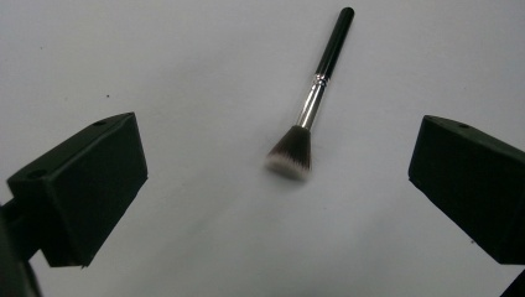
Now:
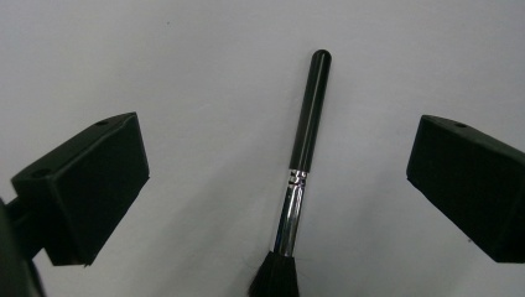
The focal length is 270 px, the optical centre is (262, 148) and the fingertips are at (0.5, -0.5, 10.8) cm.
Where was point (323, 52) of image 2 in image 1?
[349, 9]
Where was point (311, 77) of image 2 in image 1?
[337, 28]
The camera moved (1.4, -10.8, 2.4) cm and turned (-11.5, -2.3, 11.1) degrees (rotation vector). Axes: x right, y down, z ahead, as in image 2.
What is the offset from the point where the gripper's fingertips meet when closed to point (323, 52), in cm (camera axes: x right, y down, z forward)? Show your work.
In image 1: (349, 9)
Lens distortion: small
Corrected for the turn = (349, 9) rotated by (11.5, 2.3, -11.1) degrees = (336, -90)
Parallax in y = -90 - 52 = -142 px
Pixels from centre = -90 - 148 = -238 px
Depth = (focal length * move down - pixels from centre * move ahead) / parallax = (270 * (-10.8) - (-238) * 2.4) / (-142) = (-2916 - (-571.2)) / (-142) = -2344.8 / (-142) = 16.5 cm
Right of the camera = (x - centre x) * depth / focal length = (323 - 262) * 16.5 / 270 = 3.7 cm
Down from the camera = (y - centre y) * depth / focal length = (52 - 148) * 16.5 / 270 = -5.9 cm
Offset = (right, down, depth) - fingertips = (3.7, -5.9, 16.5) - (0.5, -0.5, 10.8) = (3.2, -5.4, 5.7) cm
Would the fingertips close on that exact spot? no
